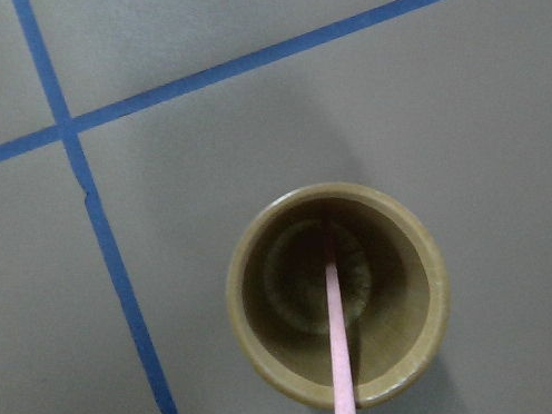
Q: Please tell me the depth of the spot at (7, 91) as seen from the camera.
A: 31.9 cm
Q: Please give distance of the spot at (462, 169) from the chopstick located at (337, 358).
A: 18.2 cm
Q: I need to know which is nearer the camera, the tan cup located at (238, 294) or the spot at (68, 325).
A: The tan cup located at (238, 294)
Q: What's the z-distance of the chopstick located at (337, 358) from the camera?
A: 18.4 cm
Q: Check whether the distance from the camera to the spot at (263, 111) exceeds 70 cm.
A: Nope
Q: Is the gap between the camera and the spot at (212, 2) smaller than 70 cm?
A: Yep
